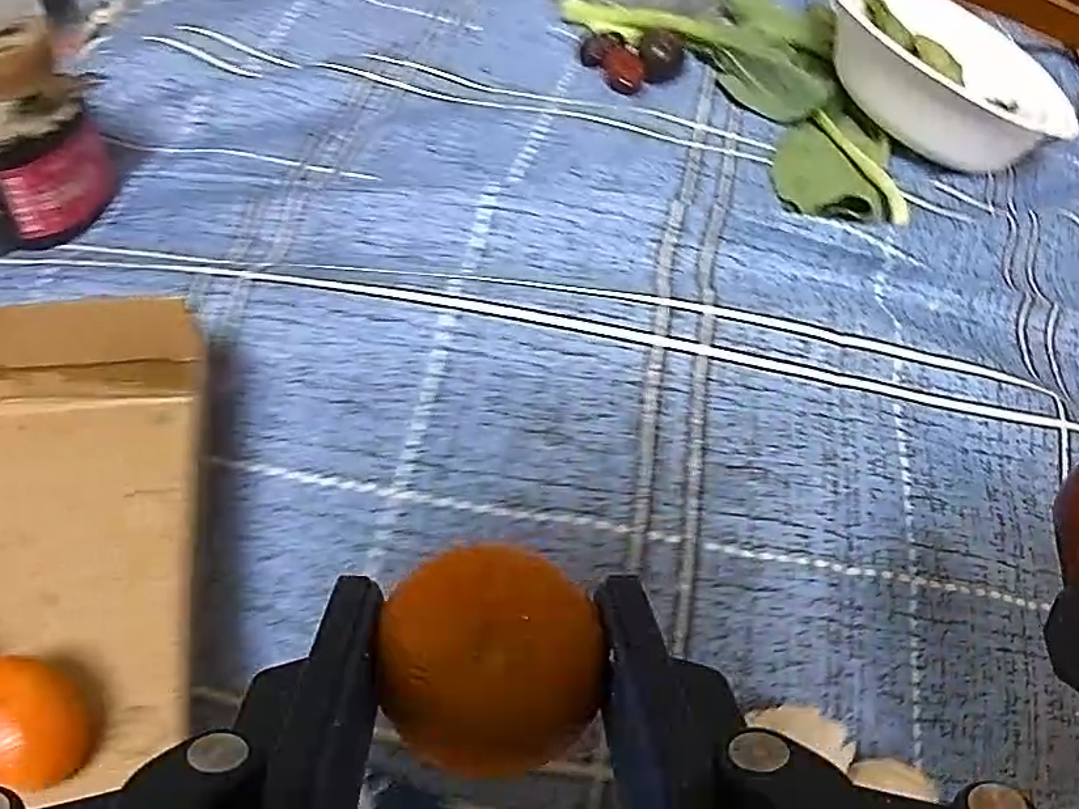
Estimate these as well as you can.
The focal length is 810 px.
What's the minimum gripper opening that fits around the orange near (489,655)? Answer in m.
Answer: 0.03 meters
